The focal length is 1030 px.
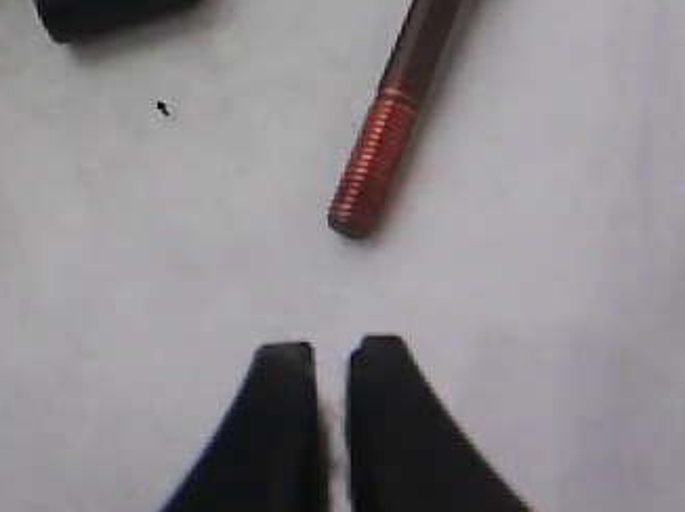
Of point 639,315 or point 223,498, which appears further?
point 639,315

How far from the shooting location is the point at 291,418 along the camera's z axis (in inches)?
3.91

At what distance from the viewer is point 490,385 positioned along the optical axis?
18.0 cm

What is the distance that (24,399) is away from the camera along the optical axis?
192 mm

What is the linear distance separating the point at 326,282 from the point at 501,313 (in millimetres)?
32

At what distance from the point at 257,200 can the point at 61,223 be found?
4.0cm

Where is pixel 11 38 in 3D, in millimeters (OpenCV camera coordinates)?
(-73, -48, 225)

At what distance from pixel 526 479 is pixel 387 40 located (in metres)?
0.090

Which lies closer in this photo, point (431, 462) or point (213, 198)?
point (431, 462)

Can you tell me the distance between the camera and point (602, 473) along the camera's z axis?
172 millimetres

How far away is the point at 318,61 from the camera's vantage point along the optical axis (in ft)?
0.689

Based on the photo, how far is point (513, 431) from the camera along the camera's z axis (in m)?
0.177

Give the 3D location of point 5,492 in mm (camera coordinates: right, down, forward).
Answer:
(-59, 41, 186)

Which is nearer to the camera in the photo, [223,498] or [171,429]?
[223,498]

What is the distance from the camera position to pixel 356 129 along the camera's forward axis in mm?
203

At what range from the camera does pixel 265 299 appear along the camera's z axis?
0.192m

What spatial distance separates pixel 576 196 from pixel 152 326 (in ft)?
0.268

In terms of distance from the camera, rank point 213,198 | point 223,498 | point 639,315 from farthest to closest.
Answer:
point 213,198 > point 639,315 > point 223,498

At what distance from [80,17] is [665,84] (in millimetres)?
119

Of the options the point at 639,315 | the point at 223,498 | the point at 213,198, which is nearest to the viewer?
the point at 223,498

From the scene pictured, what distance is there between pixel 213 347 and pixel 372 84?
61mm

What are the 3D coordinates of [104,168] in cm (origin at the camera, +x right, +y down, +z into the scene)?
(-4.8, -1.8, 20.8)

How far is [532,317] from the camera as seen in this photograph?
18.3cm
